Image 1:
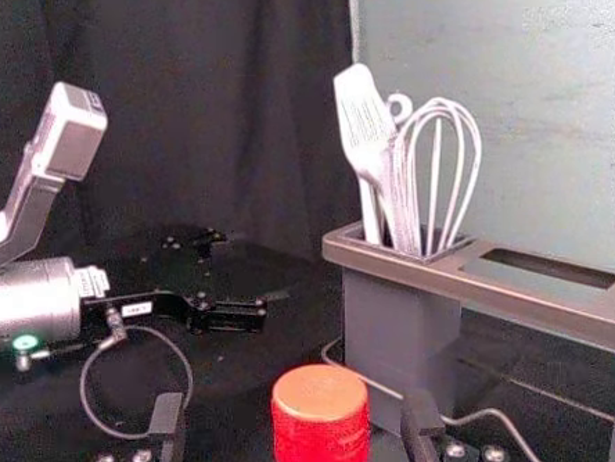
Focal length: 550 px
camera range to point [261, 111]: 905 millimeters
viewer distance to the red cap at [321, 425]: 157 millimeters
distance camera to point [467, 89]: 837 millimeters
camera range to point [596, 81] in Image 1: 726 millimeters
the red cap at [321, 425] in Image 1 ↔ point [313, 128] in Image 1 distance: 818 millimeters
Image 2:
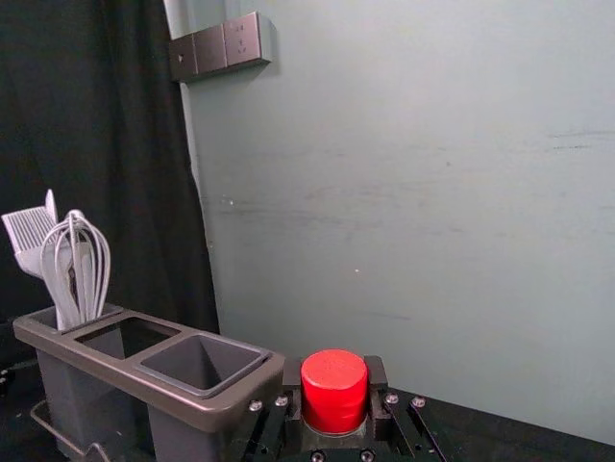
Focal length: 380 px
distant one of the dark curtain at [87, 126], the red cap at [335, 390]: the dark curtain
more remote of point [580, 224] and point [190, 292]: point [190, 292]
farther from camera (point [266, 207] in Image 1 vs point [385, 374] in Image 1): point [266, 207] in Image 1
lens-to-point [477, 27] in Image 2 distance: 579 millimeters
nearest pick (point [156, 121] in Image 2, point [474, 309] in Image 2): point [474, 309] in Image 2
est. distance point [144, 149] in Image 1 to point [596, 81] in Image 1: 635 millimeters
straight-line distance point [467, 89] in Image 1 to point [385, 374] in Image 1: 614 millimeters
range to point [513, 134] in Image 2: 584 millimeters
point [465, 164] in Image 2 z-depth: 629 millimeters
